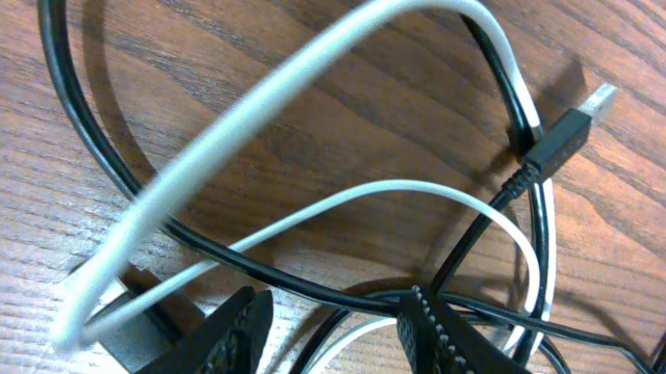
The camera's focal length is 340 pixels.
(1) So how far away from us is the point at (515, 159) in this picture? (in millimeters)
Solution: 116
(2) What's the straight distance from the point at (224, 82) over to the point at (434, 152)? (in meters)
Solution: 0.067
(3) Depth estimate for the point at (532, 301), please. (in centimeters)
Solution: 12.5
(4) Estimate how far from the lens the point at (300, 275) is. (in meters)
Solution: 0.105
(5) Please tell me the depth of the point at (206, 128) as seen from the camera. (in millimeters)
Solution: 92
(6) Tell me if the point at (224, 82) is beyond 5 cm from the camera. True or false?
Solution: True.
